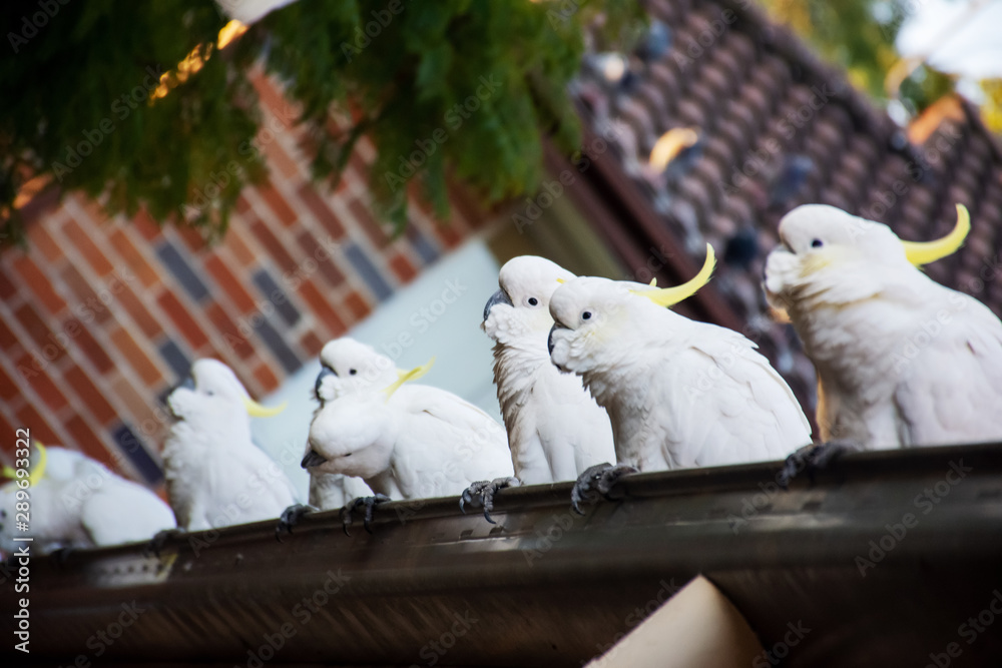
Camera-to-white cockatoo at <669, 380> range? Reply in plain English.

From where the picture was taken, the white cockatoo at <669, 380> is about 1.54 meters away.

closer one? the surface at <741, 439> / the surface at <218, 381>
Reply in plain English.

The nearer to the camera, of the surface at <741, 439> and the surface at <218, 381>, is the surface at <741, 439>.

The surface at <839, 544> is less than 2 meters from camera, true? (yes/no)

Yes

